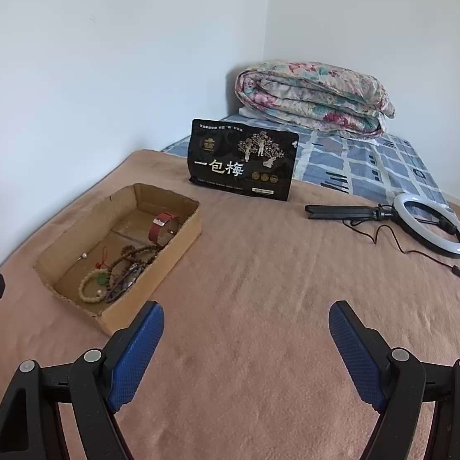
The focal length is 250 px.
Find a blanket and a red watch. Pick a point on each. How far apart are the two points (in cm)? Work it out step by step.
Blanket: pixel (321, 97), depth: about 98.5 cm
Red watch: pixel (163, 228), depth: about 37.9 cm
Gap in the image plane: about 77.1 cm
Depth gap = 98.5 - 37.9 = 60.6 cm
Distance = sqrt(gap in the image plane^2 + depth gap^2) = sqrt(77.1^2 + 60.6^2) = 98.1 cm
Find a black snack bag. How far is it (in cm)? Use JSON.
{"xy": [239, 158], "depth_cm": 52.9}
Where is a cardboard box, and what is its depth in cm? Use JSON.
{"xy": [120, 221], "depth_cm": 45.1}
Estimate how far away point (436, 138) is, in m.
1.205
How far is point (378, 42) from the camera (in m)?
1.011
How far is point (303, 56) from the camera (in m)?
1.245
